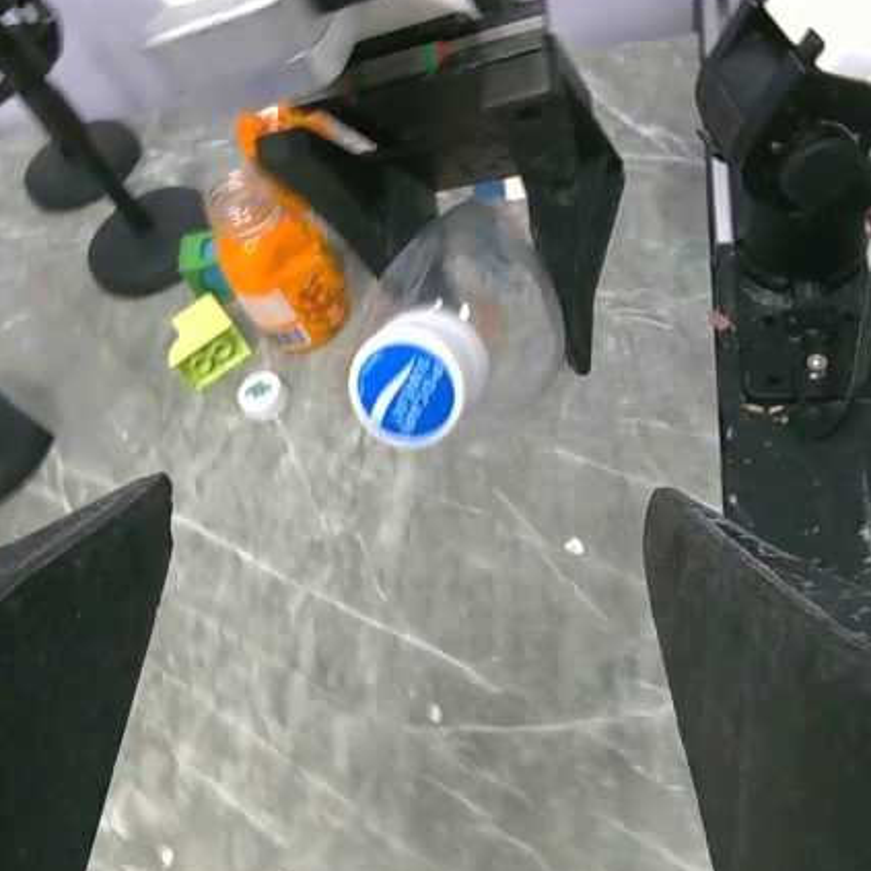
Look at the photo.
Operator: For the blue-and-white cap at (414,377) to have a larger x coordinate than the orange bottle at (279,270), which way must the x-axis increase across the image: right or left?
Robot: right
Operator: For the blue-and-white cap at (414,377) and the yellow-green block at (206,342) to be equally far from the camera by moving only the blue-and-white cap at (414,377), should the blue-and-white cap at (414,377) go toward the camera or away from the camera?
Robot: away from the camera
Operator: The orange bottle at (279,270) lands on which side, right or left, if the image is flipped top-to-bottom?
Robot: left
Operator: If they were exactly equal in size, which would fill more of the frame: the blue-and-white cap at (414,377) or the yellow-green block at (206,342)?
Robot: the blue-and-white cap
Operator: If the photo is flipped horizontally, on which side of the blue-and-white cap at (414,377) would the yellow-green block at (206,342) appear: left or right?
Robot: right
